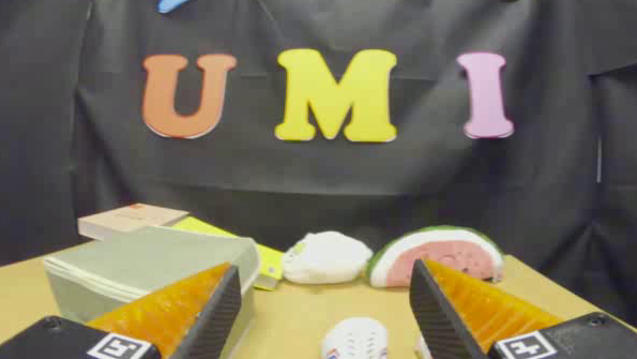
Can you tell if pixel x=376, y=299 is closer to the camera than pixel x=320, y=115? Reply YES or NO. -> YES.
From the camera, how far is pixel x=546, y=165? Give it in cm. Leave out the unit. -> 88.0
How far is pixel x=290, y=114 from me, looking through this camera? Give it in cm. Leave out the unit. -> 94.2
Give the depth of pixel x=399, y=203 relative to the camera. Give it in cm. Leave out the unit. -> 95.3
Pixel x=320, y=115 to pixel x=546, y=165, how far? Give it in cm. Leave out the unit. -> 70.6
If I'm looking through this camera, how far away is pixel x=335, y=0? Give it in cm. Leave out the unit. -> 87.3
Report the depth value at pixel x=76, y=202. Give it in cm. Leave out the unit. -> 95.3
